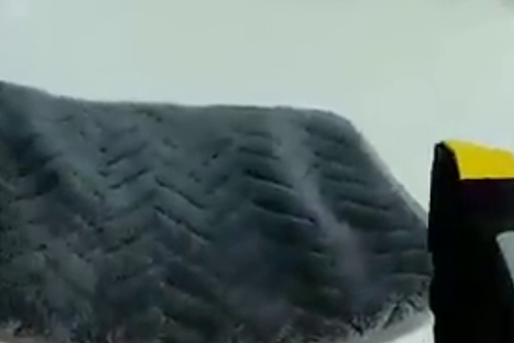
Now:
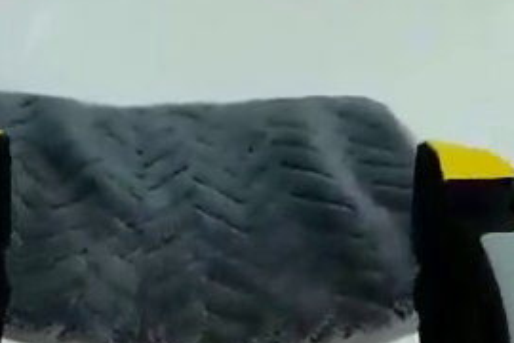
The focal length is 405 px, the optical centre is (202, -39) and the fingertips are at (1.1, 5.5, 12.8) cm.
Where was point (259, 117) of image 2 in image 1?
[225, 123]
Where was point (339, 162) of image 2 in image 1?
[303, 175]
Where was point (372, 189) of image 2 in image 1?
[335, 204]
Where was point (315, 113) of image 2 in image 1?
[280, 124]
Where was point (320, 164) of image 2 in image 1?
[284, 176]
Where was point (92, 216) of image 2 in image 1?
[52, 211]
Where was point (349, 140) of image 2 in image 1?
[314, 153]
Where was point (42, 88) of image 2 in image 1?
[9, 75]
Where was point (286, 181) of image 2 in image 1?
[249, 190]
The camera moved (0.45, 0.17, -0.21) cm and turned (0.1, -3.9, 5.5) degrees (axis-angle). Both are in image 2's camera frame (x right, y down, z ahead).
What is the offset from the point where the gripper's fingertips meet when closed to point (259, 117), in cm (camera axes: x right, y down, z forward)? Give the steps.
Match in image 1: (225, 123)
Lens distortion: small
Without the rotation = (225, 123) rotated by (-0.1, 3.9, -5.5) degrees = (268, 121)
Shift in x = 268 - 259 = 9 px, too small to triangulate
Depth: about 23.9 cm
Right of the camera: about 3.6 cm
Down from the camera: about 9.7 cm
From the fingertips = (right, down, depth) - fingertips = (3.6, 9.7, 23.9) - (1.1, 5.5, 12.8) = (2.5, 4.2, 11.1) cm
If I closed now, would that point be between the fingertips? no
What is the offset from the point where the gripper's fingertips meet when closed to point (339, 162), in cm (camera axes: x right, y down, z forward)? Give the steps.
Match in image 1: (303, 175)
Lens distortion: too large to triangulate
Depth: about 18.5 cm
Right of the camera: about 7.2 cm
Down from the camera: about 10.5 cm
From the fingertips = (right, down, depth) - fingertips = (7.2, 10.5, 18.5) - (1.1, 5.5, 12.8) = (6.1, 5.0, 5.7) cm
If I closed now, would that point be between the fingertips? no
